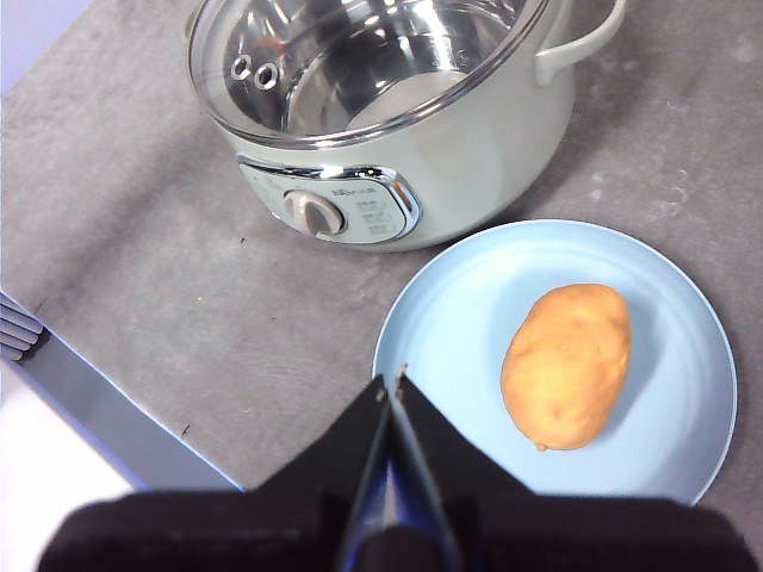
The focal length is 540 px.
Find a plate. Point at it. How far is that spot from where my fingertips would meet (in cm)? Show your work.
Where the fingertips would meet: pixel (390, 388), depth ~ 13.4 cm
Plate: pixel (451, 324), depth ~ 35.9 cm
Ahead = object depth - fingertip depth = 35.9 - 13.4 = 22.5 cm
Right of the fingertips ~ 4.0 cm
Down from the fingertips ~ 0.1 cm
Straight-line distance = sqrt(ahead**2 + right**2 + down**2) = sqrt(22.5**2 + 4.0**2 + 0.1**2) = 22.9 cm
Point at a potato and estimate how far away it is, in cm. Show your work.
Position in the image: (565, 362)
Edge pixels: (531, 441), (602, 285)
Apparent size = sqrt((602 - 531)**2 + (441 - 285)**2) = 171 px
Real size ~ 9.1 cm
Depth = focal length * real size / apparent size = 540 * 9.1 / 171 = 28.7 cm
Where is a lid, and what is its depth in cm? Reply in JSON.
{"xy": [295, 74], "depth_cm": 41.1}
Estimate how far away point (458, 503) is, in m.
0.069
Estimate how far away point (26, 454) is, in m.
0.426
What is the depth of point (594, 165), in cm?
38.5
